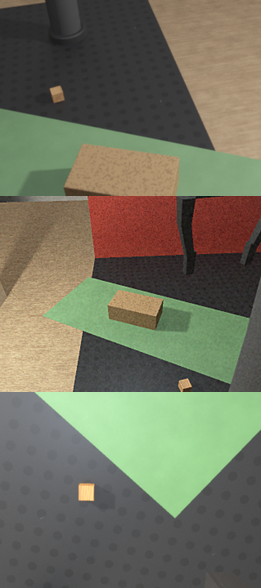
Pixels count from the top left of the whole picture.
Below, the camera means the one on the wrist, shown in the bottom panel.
Question: how much to nudge the hand left or right for the block
Answer in centimetres.
Answer: left 2.3 centimetres

Question: How far ahead, along the approach direction, is the block from the gripper fingers in centimetres?
Answer: 28.5 centimetres

